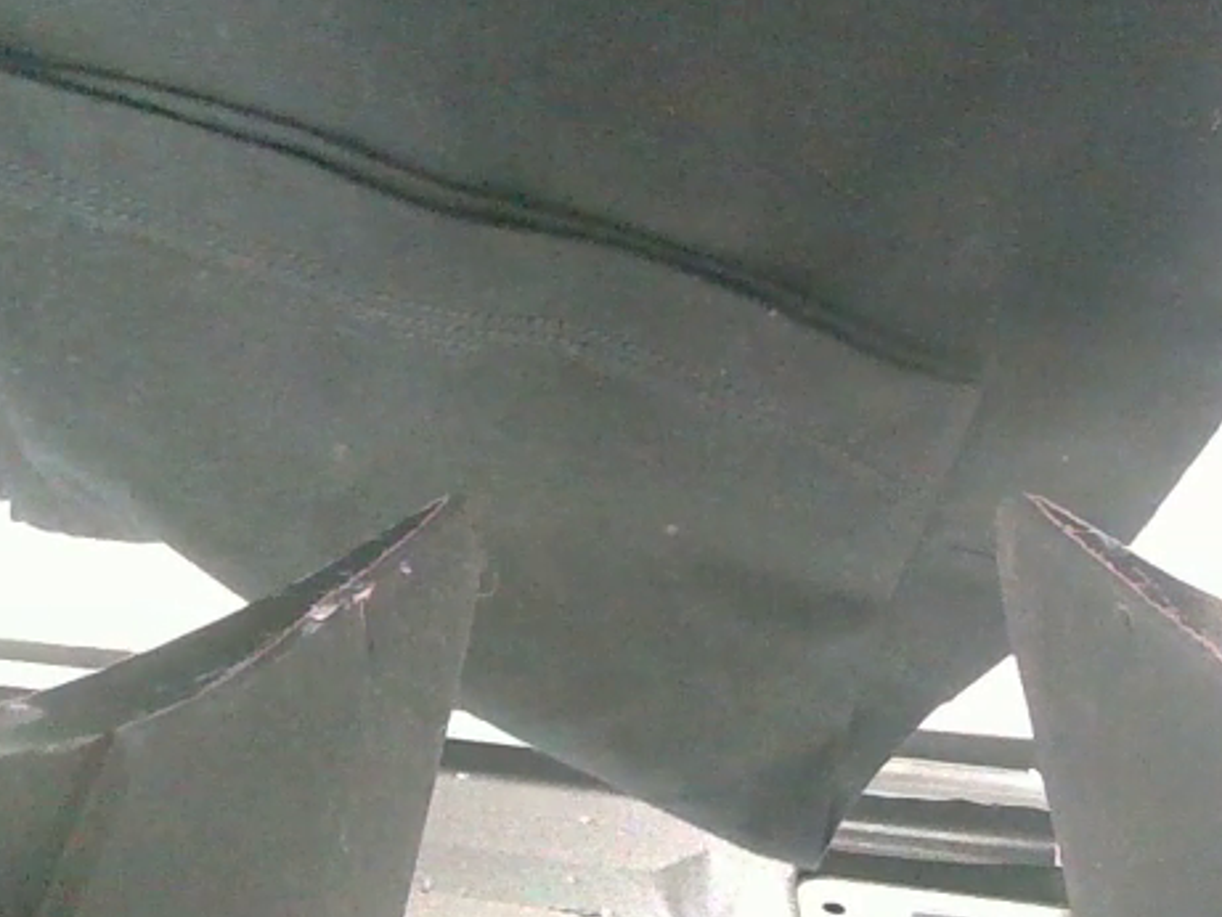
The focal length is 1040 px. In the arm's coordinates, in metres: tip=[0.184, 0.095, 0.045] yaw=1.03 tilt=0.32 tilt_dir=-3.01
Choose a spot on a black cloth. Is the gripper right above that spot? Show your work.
Black cloth: pixel (722, 162)
Spot straight below the gripper: (772, 403)
Offset right in the picture ≈ -0.008 m
Offset up in the picture ≈ 0.041 m
Picture right, in the arm's axes = (cos(yaw), sin(yaw)) = (cos(1.03), sin(1.03)) = (0.515, 0.857)
Picture up, in the arm's axes = (-sin(yaw), cos(yaw)) = (-0.857, 0.515)
Move = offset right × picture right + offset up × picture up = -0.008 × (0.515, 0.857) + 0.041 × (-0.857, 0.515) = (-0.039, 0.014) m
Goal = tip + move = (0.184, 0.095) + (-0.039, 0.014) = (0.145, 0.109) m
Length of the move = √((-0.039)² + 0.014²) = 0.041 m
Lined up (within 0.02 m)? 0.041 ≥ 0.02, so no
